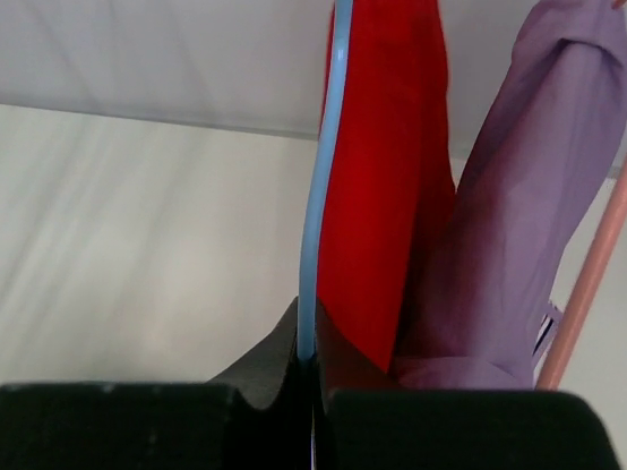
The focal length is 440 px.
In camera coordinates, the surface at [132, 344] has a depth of 49 cm.
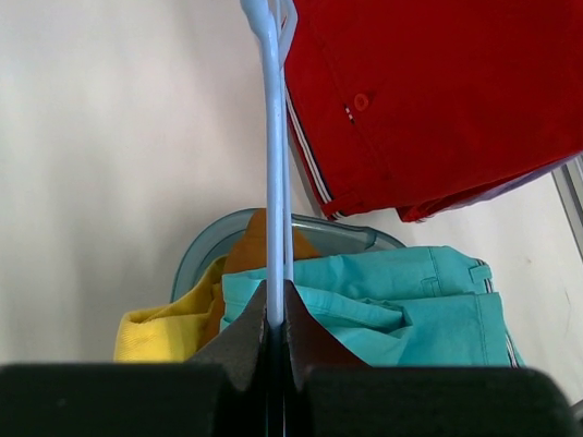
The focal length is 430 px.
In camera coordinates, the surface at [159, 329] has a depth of 23 cm.
